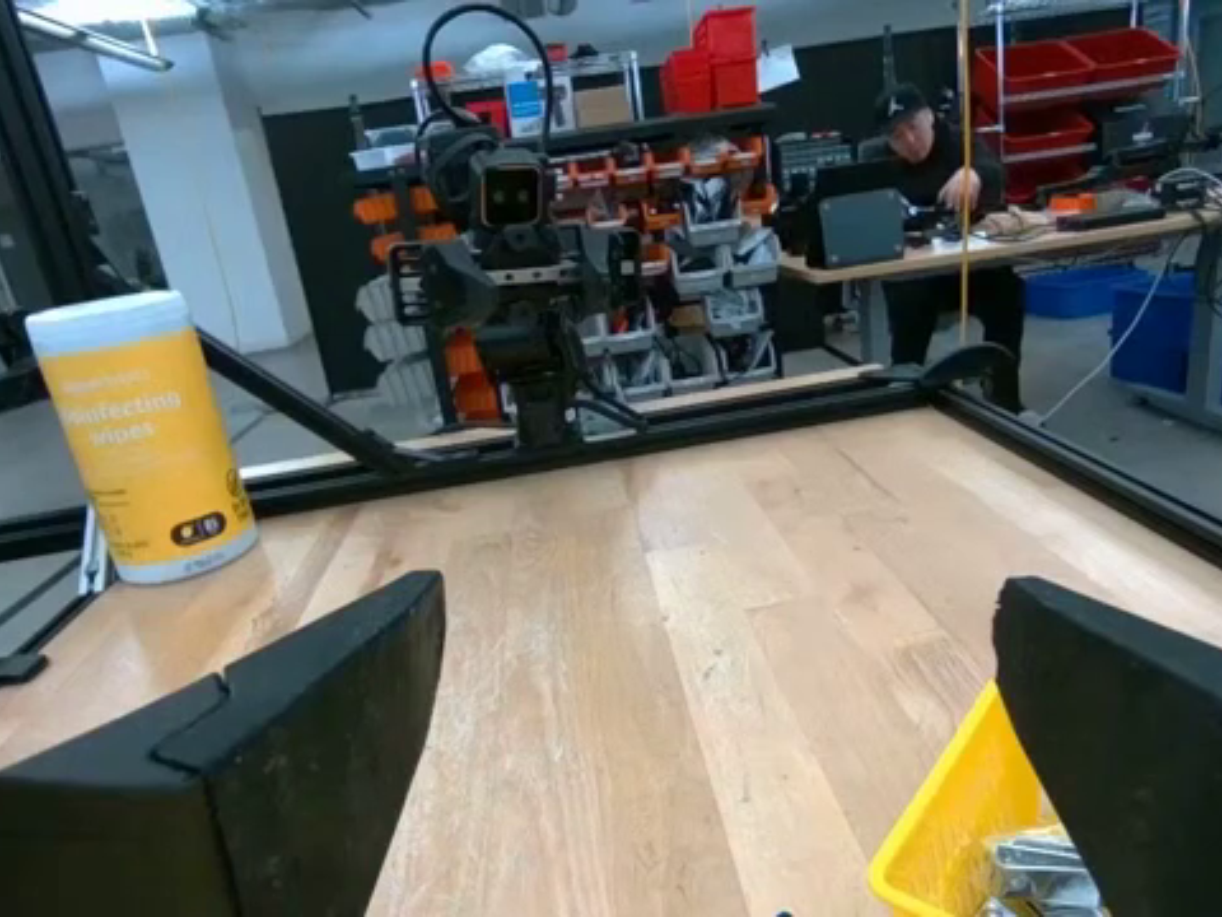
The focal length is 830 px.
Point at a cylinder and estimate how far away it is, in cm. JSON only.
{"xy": [115, 345], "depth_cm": 58.0}
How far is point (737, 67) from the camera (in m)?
2.157
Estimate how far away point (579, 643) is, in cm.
47.1
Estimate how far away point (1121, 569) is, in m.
0.461
